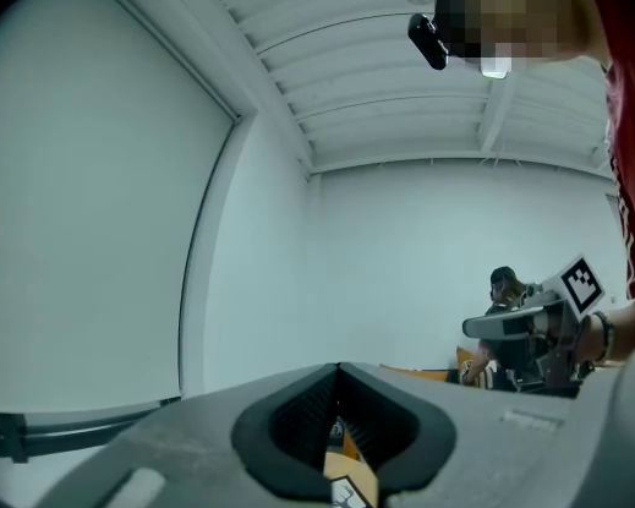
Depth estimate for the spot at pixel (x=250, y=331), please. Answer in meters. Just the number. 1.06
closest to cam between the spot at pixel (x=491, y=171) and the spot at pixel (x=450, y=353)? spot at pixel (x=450, y=353)
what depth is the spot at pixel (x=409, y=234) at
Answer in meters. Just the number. 1.55
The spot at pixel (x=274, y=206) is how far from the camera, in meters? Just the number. 1.41
